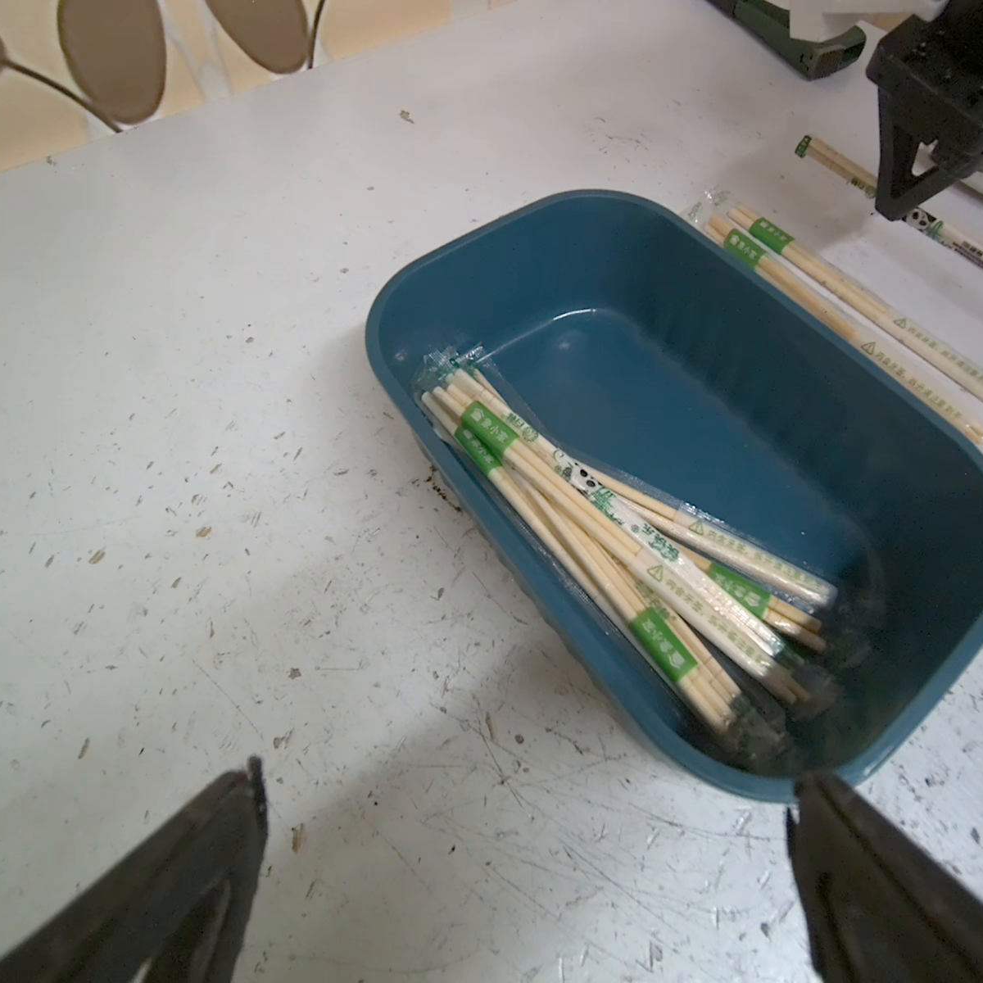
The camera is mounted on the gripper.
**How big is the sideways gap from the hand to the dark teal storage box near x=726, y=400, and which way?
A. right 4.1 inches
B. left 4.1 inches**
A. right 4.1 inches

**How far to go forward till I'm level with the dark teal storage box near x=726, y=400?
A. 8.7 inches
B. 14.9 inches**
A. 8.7 inches

